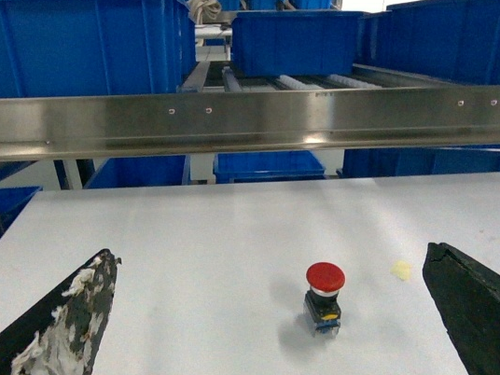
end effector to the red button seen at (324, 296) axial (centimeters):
17.8
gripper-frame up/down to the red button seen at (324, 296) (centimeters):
21.5 down
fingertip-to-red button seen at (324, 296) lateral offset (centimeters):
7.1 to the right
